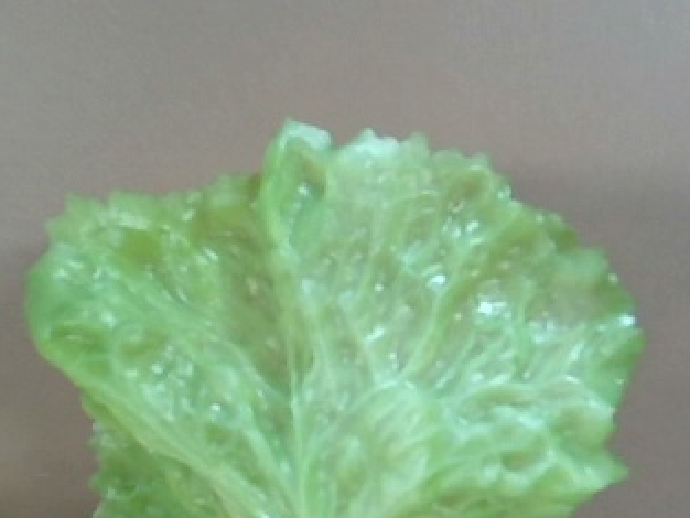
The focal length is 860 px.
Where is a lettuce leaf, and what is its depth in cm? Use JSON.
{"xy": [336, 395], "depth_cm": 15.2}
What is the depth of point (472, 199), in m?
0.158
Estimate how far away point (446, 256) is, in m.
0.157
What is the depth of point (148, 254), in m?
0.154
